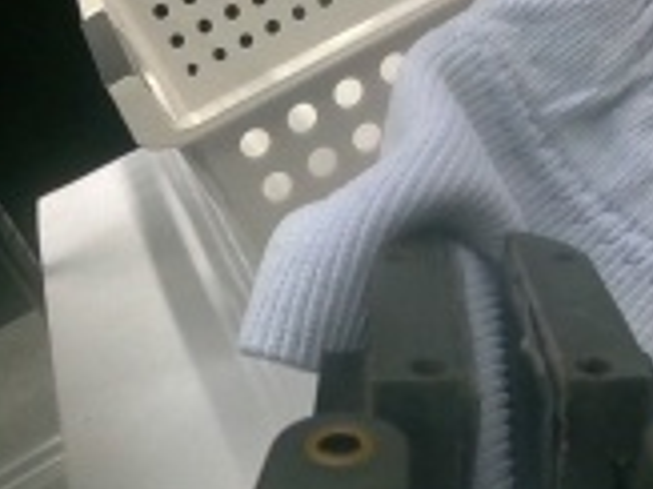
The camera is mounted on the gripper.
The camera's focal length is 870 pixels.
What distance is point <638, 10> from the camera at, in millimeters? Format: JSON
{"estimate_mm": 157}
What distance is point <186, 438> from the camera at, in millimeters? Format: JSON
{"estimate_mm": 274}
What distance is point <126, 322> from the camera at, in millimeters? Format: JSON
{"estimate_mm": 334}
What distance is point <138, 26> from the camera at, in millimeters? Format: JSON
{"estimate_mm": 418}
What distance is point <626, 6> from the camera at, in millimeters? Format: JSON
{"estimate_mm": 156}
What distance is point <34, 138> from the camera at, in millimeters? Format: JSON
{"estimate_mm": 1261}
